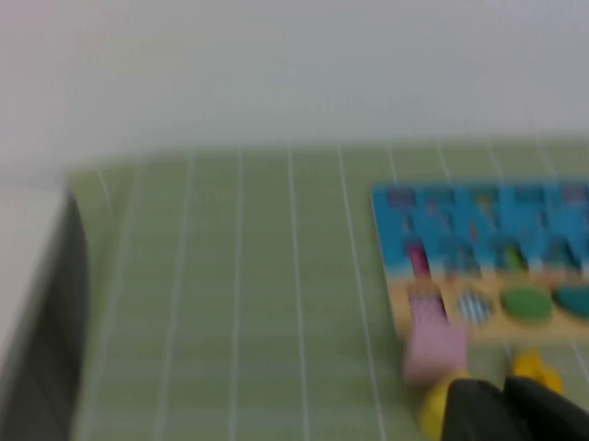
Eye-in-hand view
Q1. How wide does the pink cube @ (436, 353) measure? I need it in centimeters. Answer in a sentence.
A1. A grasp on the pink cube @ (436, 353) requires a jaw opening of about 3.8 centimetres.

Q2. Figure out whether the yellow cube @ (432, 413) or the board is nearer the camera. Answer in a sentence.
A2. Of the board and the yellow cube @ (432, 413), the camera is closer to the yellow cube.

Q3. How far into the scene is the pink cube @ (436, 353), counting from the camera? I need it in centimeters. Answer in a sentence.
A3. The distance between the lens and the pink cube @ (436, 353) is 41.8 centimetres.

